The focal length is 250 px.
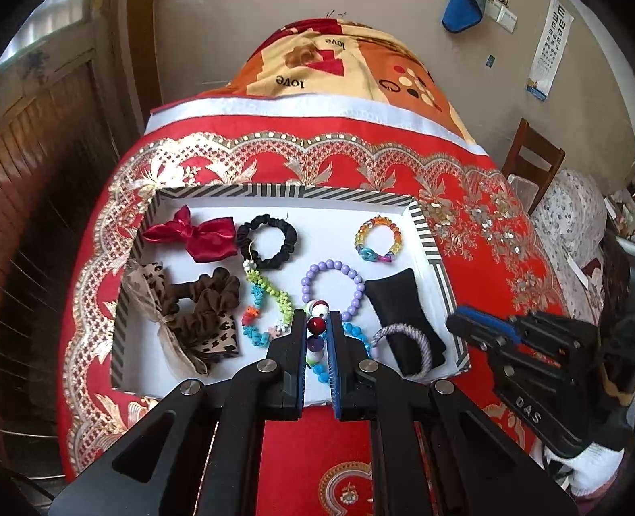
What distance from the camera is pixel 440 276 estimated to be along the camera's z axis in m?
0.255

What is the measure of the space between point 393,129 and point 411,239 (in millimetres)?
219

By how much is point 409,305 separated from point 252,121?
13.29 inches

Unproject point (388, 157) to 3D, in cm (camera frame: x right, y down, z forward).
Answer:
(11.6, -16.4, 37.0)

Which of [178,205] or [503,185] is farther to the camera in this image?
[503,185]

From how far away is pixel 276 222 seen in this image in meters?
0.274

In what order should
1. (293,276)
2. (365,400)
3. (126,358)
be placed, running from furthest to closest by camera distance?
(293,276), (126,358), (365,400)

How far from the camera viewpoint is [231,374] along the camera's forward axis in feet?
0.634

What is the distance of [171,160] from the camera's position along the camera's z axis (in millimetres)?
300

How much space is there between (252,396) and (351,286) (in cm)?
20.6

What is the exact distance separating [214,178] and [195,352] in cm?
23.0

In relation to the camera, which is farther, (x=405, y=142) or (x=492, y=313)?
(x=405, y=142)

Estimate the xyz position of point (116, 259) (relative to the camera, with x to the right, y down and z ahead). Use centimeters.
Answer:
(-24.1, 0.1, 22.7)

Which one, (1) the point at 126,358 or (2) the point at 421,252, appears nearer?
(1) the point at 126,358

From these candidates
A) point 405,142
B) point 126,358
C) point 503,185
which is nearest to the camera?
point 126,358

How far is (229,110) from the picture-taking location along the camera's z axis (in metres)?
0.328

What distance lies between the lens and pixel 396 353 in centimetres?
21.6

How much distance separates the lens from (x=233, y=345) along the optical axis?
201 mm

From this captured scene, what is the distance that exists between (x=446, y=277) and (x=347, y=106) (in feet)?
1.028

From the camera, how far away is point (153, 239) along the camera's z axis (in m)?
0.219

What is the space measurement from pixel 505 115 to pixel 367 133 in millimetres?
816

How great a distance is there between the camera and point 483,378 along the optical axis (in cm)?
22.4

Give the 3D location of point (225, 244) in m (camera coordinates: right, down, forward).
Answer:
(-0.089, -0.013, 0.231)
